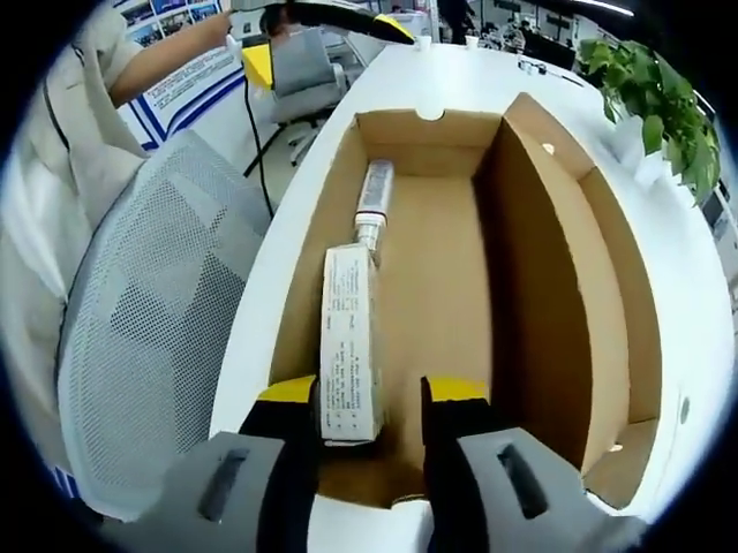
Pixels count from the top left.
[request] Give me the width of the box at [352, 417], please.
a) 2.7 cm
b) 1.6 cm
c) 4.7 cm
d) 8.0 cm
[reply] a
